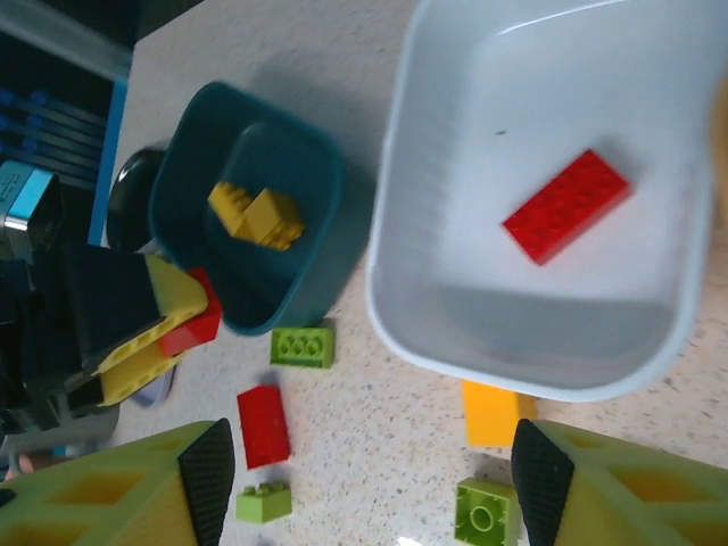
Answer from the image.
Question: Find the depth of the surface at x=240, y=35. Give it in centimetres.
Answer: It's 51.4 cm away.

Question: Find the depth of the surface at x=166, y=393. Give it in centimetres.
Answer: It's 49.4 cm away.

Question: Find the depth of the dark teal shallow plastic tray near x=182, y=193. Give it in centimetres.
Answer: It's 46.3 cm away.

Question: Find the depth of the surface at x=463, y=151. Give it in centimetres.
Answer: It's 31.2 cm away.

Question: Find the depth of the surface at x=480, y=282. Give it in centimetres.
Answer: It's 29.1 cm away.

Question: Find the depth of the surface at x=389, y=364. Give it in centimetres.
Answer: It's 32.7 cm away.

